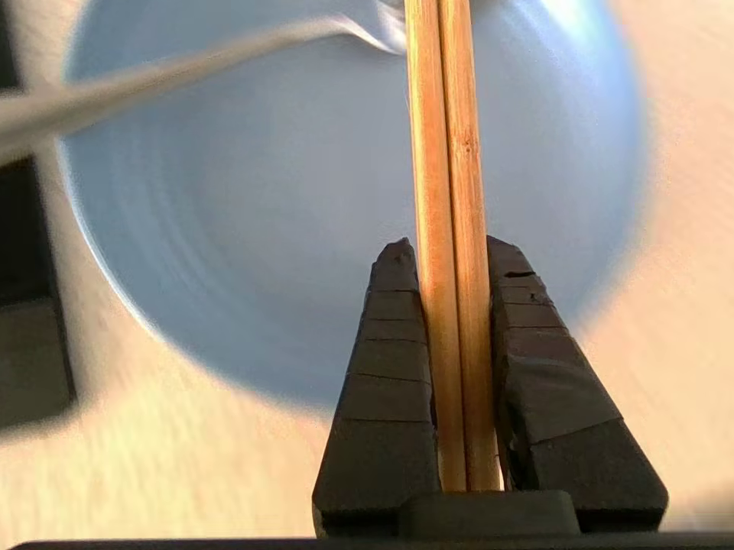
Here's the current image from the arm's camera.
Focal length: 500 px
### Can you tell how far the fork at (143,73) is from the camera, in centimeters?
Approximately 17.5 cm

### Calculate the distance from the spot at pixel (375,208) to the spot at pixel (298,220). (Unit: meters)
Approximately 0.030 m

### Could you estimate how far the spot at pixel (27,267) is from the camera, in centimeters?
Approximately 18.4 cm

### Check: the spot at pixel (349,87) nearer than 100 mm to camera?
No

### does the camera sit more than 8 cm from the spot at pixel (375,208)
Yes

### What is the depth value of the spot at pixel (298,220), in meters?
Approximately 0.192 m

